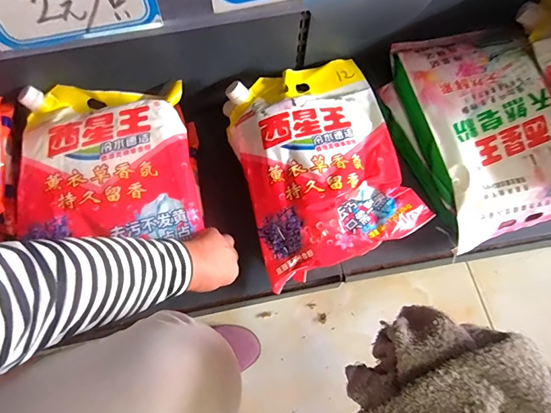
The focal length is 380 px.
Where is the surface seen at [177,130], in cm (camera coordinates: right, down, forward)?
(-15.0, -11.6, 57.2)

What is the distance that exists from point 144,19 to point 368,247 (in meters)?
0.464

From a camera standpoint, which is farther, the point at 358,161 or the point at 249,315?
the point at 249,315

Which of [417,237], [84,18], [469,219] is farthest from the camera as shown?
[417,237]

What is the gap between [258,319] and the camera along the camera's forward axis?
719 mm

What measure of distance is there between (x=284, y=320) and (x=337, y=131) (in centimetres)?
37.0

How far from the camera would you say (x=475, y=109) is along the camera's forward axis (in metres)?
0.589

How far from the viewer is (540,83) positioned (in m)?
0.606

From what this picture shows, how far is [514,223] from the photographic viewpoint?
59.7 centimetres

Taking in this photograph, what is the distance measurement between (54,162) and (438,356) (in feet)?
1.722

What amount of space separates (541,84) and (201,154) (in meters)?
0.783

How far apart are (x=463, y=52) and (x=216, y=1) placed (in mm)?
619

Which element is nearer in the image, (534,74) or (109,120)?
(109,120)

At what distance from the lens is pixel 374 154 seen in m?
0.588

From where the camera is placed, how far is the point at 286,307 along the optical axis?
0.730 meters

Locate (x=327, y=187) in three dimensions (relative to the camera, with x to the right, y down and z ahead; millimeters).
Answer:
(72, -27, 532)

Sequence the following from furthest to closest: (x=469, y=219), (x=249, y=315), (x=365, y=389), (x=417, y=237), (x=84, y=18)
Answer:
(x=249, y=315) → (x=417, y=237) → (x=469, y=219) → (x=365, y=389) → (x=84, y=18)

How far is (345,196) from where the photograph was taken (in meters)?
0.537

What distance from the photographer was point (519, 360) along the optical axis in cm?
23.0

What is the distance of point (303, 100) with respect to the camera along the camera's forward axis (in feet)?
1.948

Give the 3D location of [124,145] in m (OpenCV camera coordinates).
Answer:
(-0.220, -0.088, 0.538)

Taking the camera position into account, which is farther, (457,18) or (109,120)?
(457,18)
